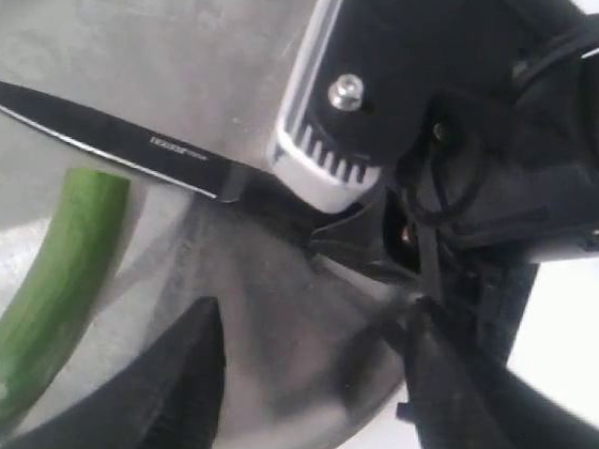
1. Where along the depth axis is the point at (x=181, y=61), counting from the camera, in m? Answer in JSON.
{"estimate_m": 0.251}
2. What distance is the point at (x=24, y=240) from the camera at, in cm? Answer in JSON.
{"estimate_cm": 21.0}
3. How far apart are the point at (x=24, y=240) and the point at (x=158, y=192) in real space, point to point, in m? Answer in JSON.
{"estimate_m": 0.055}
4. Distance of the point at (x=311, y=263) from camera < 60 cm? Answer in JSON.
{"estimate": true}
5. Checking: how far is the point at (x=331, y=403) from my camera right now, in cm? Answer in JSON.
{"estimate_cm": 23.7}
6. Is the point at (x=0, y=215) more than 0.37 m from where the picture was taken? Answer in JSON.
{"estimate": false}
